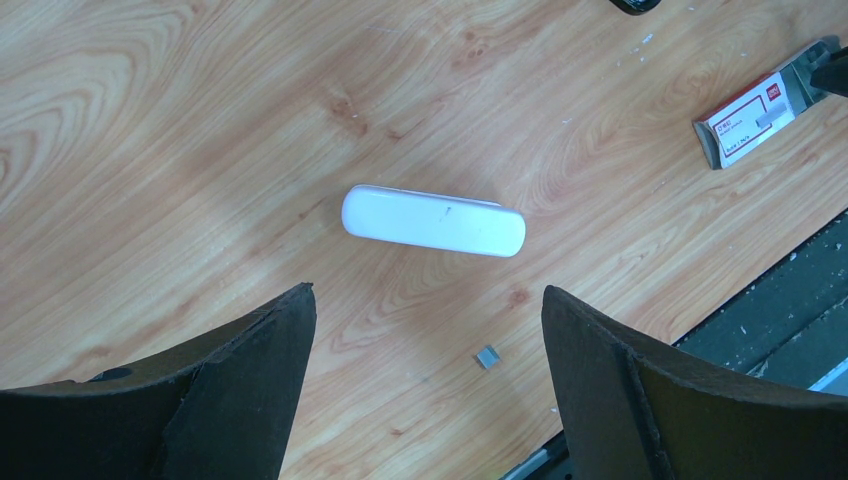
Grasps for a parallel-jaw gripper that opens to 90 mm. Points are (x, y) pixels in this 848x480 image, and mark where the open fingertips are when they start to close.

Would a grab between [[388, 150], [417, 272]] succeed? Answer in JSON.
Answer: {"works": true}

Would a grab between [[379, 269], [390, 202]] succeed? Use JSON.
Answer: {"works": false, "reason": "finger_hits_object"}

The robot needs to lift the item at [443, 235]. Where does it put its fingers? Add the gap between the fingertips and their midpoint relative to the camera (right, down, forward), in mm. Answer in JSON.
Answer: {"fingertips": [[420, 257], [433, 176]], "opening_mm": 51, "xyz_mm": [-3, -16, 267]}

